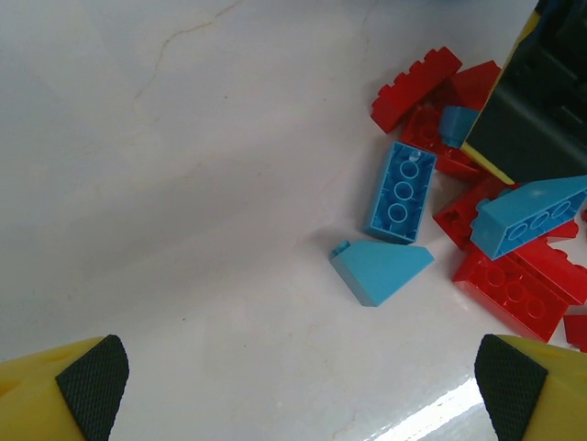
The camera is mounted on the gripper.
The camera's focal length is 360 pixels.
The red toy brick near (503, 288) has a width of 35 mm.
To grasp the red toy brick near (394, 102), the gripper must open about 24 mm.
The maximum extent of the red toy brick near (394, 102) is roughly 70 mm.
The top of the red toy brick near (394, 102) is 31 mm above the table.
